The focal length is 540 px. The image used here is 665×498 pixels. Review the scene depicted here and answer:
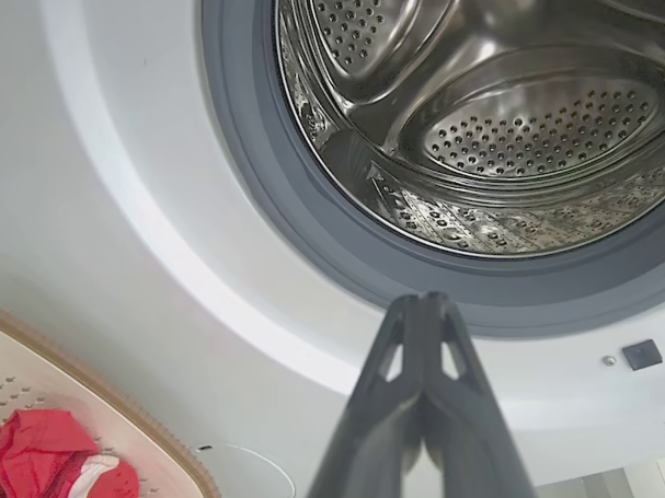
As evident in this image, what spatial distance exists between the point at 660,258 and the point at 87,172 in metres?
0.368

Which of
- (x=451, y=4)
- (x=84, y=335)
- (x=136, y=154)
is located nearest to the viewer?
(x=136, y=154)

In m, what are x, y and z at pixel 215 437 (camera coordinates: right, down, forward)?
(-0.106, 0.174, 0.518)

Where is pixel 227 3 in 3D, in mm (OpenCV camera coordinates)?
(-55, -132, 312)

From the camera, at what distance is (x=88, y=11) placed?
33.6 centimetres

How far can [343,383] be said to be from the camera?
0.430 metres

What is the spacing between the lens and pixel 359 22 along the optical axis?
0.688 m

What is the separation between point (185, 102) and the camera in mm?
353

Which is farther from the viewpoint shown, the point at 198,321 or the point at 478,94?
the point at 478,94

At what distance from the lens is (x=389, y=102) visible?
73.0cm

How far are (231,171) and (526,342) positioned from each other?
235 mm

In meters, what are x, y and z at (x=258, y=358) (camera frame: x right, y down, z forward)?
(-0.056, 0.085, 0.434)

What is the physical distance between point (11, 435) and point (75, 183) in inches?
7.05

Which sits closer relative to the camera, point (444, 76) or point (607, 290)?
point (607, 290)

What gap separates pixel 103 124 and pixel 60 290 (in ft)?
0.506

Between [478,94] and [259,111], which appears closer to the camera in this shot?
[259,111]

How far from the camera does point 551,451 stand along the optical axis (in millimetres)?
397

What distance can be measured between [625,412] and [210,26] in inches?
14.51

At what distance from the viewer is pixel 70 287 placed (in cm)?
44.9

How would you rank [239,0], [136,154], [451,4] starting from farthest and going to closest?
[451,4], [136,154], [239,0]

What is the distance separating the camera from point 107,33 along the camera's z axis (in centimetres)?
34.1

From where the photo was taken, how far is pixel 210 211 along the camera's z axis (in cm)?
39.3

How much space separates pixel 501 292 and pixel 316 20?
1.510 feet
